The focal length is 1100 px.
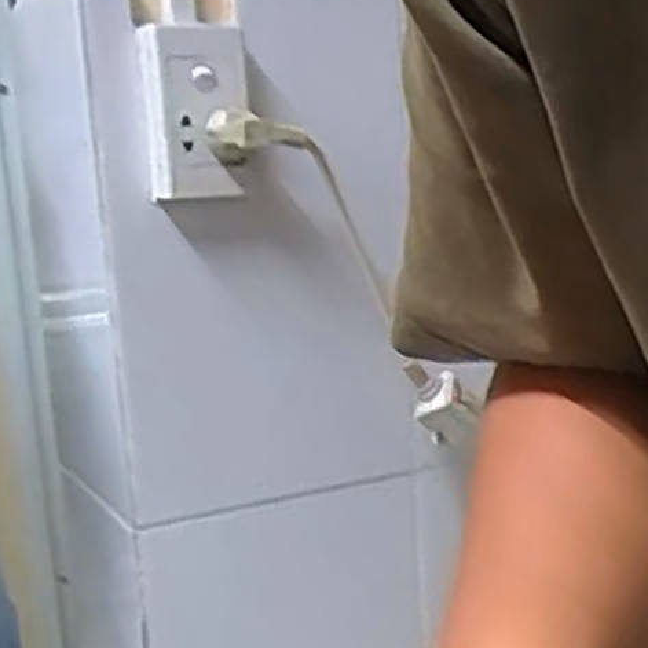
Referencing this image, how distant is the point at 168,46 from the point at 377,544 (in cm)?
47.2

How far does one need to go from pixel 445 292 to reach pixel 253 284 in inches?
18.68

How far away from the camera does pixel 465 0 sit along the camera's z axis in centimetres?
28.7

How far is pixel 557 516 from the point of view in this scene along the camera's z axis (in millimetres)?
319

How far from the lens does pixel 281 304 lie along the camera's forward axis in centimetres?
86.5

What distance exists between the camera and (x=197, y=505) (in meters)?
0.857

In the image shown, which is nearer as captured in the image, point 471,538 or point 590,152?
point 590,152

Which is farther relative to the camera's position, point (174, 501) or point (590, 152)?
point (174, 501)

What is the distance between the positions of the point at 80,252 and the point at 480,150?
1.150 metres

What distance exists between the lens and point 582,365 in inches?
14.30

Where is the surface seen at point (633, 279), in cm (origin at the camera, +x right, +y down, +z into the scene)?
(8.1, -1.2, 28.4)

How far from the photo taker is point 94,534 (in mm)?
1628

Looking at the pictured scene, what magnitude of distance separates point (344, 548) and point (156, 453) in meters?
0.223

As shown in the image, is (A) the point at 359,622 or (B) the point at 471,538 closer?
(B) the point at 471,538

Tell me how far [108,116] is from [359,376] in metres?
0.308

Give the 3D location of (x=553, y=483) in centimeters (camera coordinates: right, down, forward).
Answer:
(7.1, 5.0, 33.5)

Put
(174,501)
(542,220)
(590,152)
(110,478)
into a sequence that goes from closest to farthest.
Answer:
(590,152) < (542,220) < (174,501) < (110,478)

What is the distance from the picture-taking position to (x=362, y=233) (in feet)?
2.740

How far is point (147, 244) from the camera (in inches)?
30.82

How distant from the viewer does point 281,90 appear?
0.784m

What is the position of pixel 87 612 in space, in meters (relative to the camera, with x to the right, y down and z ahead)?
(-0.352, 0.431, 1.641)

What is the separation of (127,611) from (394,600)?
0.841m

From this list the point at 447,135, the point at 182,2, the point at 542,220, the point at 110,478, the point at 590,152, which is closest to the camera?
the point at 590,152
